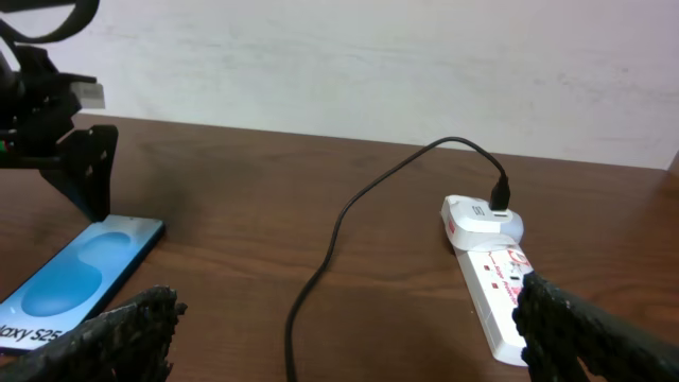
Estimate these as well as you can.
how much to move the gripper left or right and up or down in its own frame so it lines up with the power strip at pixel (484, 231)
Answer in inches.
right 5.7 inches, down 4.2 inches
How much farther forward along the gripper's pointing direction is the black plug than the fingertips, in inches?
10.2 inches
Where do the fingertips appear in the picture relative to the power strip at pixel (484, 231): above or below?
below
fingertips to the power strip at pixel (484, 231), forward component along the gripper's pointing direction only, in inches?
8.7 inches
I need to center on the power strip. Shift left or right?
right
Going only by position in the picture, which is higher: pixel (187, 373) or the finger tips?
the finger tips
